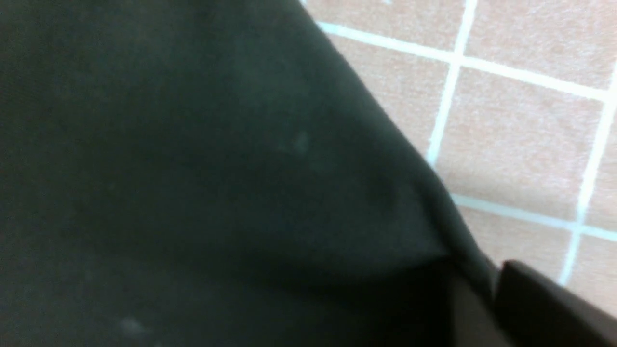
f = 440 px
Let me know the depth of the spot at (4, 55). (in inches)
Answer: 4.5 in
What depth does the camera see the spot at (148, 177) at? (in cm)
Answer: 12.0 cm
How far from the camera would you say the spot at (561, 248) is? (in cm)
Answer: 12.7 cm
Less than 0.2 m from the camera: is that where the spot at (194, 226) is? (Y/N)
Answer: Y
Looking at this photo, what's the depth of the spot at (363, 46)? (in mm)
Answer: 121 mm
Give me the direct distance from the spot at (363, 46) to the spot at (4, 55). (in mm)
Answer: 95 mm
